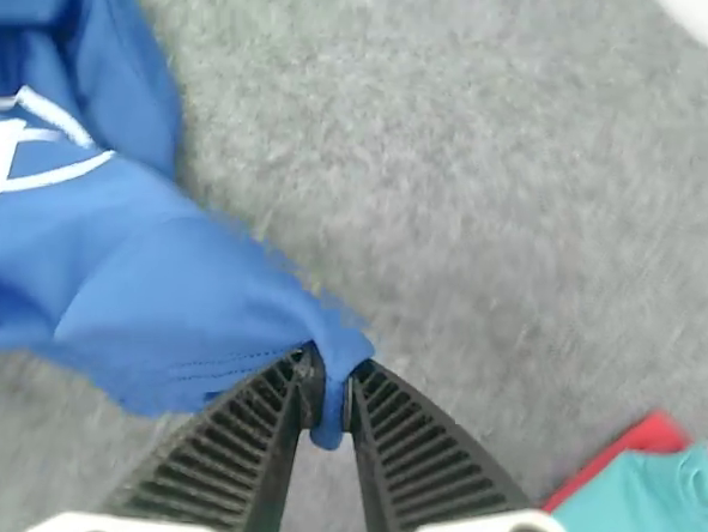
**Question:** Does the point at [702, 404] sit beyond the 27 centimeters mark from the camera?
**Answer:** Yes.

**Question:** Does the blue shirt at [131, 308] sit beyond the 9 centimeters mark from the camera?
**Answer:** Yes.

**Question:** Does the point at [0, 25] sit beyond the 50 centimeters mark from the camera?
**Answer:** No.

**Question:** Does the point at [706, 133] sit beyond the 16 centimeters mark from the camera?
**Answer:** Yes.

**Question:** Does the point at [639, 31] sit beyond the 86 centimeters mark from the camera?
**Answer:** No.

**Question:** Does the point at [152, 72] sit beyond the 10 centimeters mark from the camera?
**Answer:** Yes.

